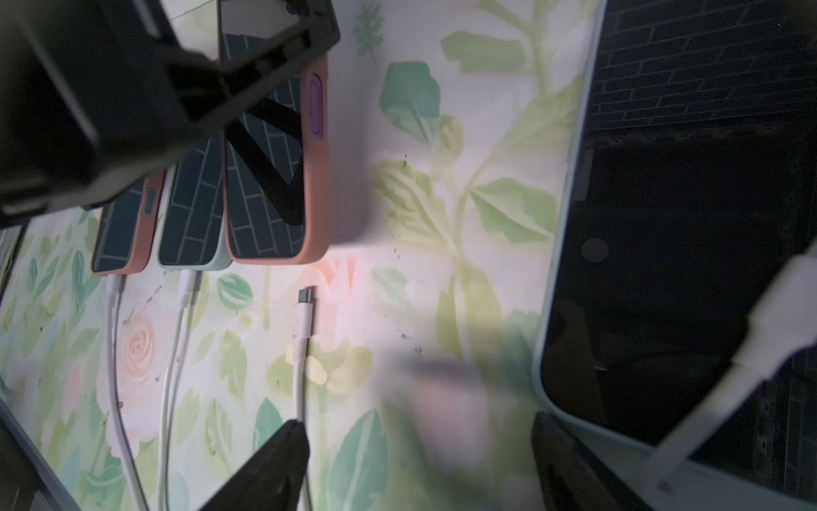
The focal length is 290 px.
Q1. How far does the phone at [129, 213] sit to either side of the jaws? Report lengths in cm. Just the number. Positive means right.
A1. -22.9

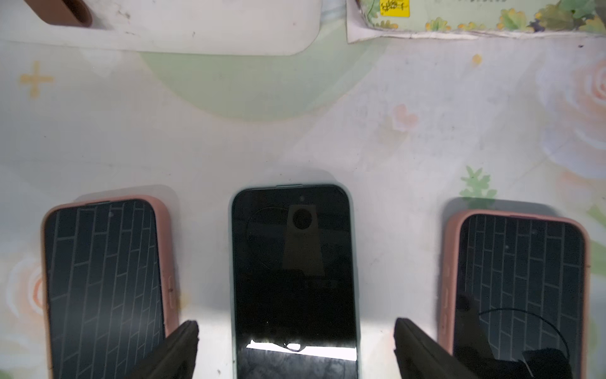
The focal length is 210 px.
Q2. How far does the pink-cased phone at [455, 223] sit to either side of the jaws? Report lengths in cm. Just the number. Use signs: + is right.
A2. 9.5

